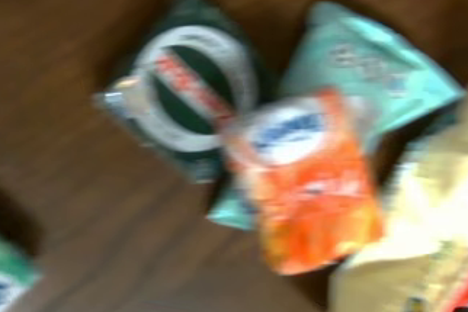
Which side is the green-and-teal pack seen at column 194, row 80 on compared to the orange pack seen at column 298, row 163 in the image, right or left? Answer: Left.
When the green-and-teal pack seen at column 194, row 80 is moved to the orange pack seen at column 298, row 163, is the motion up or down in the image? Answer: Down.
Does the orange pack seen at column 298, row 163 span more than 90 mm in width? Yes or no? Answer: No.
